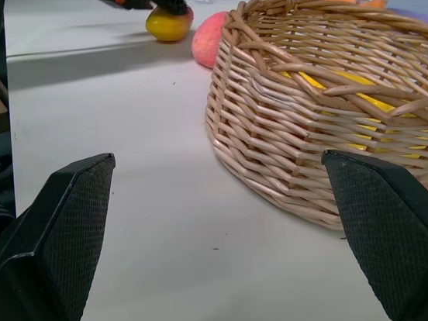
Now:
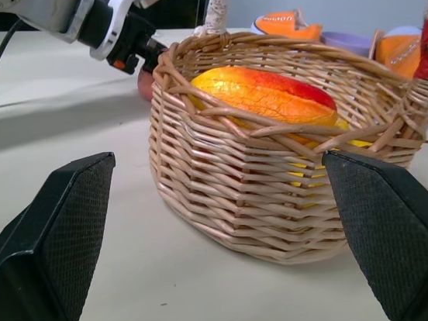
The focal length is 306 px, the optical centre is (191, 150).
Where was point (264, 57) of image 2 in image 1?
[327, 26]
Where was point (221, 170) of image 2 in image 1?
[285, 128]
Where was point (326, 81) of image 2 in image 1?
[393, 55]
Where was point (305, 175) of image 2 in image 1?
[373, 138]
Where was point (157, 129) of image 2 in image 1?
[218, 85]
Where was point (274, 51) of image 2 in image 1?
[340, 20]
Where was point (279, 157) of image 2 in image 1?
[349, 117]
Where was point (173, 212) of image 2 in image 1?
[225, 168]
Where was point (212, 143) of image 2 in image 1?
[280, 99]
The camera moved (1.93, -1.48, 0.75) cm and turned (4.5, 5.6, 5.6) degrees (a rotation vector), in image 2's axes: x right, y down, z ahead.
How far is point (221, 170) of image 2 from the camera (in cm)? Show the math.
Match in image 1: (285, 128)
Lens distortion: small
Corrected for the turn = (285, 128) rotated by (-4.5, -5.6, -5.6) degrees = (252, 145)
Shift in x = 252 - 221 = 31 px
Pixels from centre = 252 - 191 = 61 px
Depth = (focal length * move right - pixels from centre * move ahead) / shift = (306 * 1.93 - 61 * 0.75) / 31 = (590.58 - 45.75) / 31 = 544.83 / 31 = 17.6 cm
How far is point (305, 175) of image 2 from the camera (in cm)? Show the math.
Match in image 1: (373, 138)
Lens distortion: small
Corrected for the turn = (373, 138) rotated by (-4.5, -5.6, -5.6) degrees = (334, 147)
Shift in x = 334 - 305 = 29 px
Pixels from centre = 334 - 191 = 143 px
Depth = (focal length * move right - pixels from centre * move ahead) / shift = (306 * 1.93 - 143 * 0.75) / 29 = (590.58 - 107.25) / 29 = 483.33 / 29 = 16.7 cm
